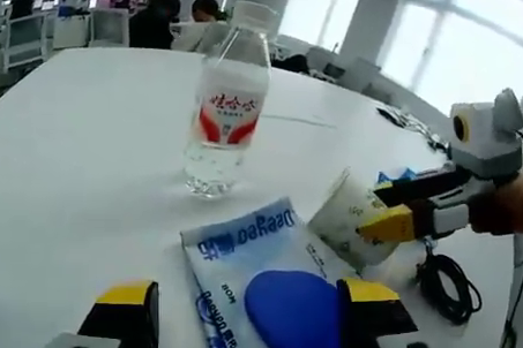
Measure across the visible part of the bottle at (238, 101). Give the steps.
Physical span ≈ 5.1 cm
Edges: (197, 93), (261, 106)
Span in the image = √((261 - 197)² + (106 - 93)²) = 65 px
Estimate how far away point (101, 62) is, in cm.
53.2
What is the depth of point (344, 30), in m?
2.737
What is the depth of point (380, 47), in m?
2.247
